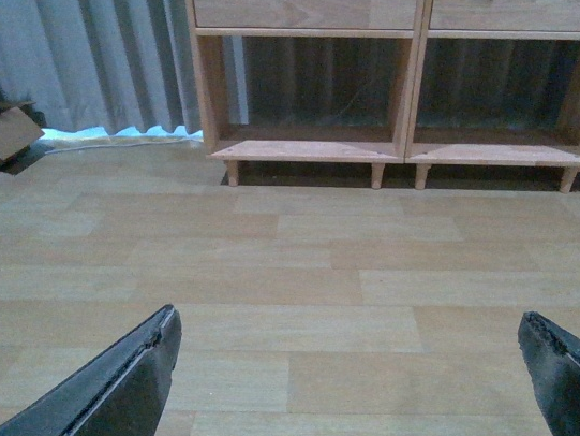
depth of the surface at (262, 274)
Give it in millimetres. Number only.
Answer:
956
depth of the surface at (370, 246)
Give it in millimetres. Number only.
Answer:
1050
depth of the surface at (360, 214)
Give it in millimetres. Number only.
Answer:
1194
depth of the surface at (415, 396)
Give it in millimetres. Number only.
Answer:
672
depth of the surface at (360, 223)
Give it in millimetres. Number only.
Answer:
1146
